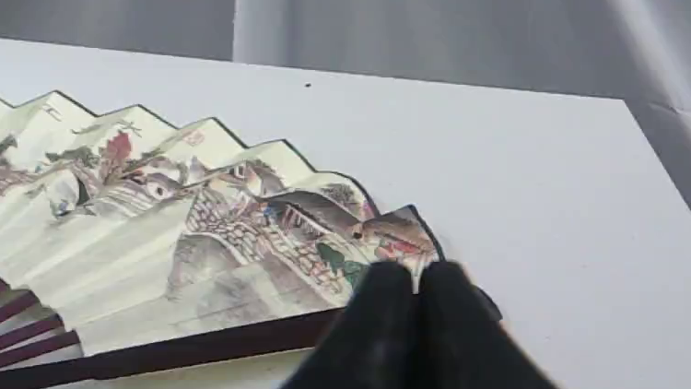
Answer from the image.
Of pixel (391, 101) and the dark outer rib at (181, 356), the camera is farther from pixel (391, 101).
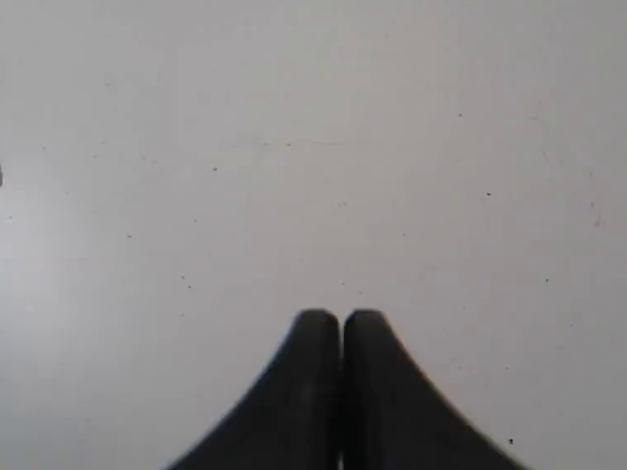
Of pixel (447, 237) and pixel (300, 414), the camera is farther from pixel (447, 237).
